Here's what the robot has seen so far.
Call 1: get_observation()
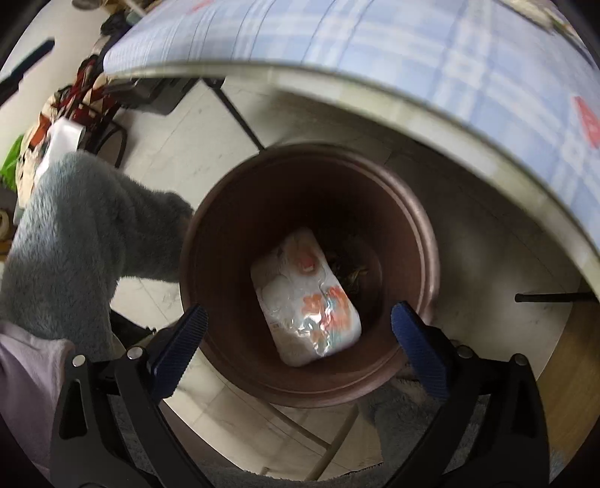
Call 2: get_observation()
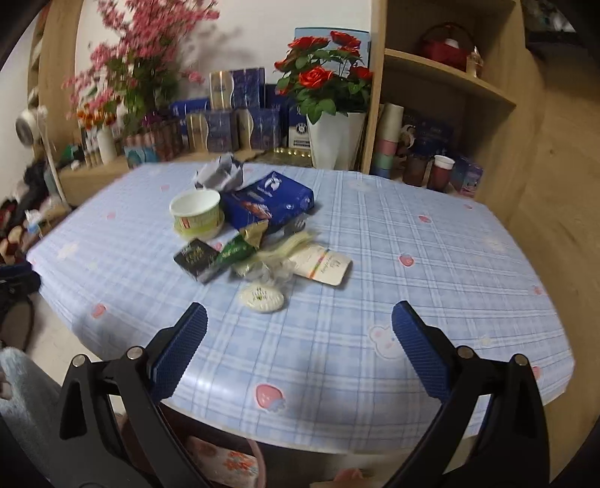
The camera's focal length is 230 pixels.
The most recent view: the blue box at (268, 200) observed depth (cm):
42.5
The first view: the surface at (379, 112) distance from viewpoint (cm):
7.6
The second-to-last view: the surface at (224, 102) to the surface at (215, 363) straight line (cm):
46.0
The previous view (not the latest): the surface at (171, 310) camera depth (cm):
64.4
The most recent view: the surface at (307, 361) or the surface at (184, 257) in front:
surface at (307, 361)
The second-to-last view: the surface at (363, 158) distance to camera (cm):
20.5
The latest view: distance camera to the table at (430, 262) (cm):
33.0
